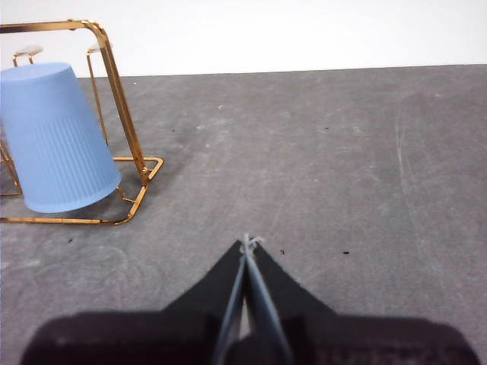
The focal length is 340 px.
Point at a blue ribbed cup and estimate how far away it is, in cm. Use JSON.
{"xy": [65, 165], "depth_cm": 27.6}
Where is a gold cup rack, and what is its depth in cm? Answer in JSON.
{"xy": [146, 172], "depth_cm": 38.3}
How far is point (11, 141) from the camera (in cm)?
27.1
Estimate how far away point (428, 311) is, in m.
0.237
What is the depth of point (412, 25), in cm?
66.0
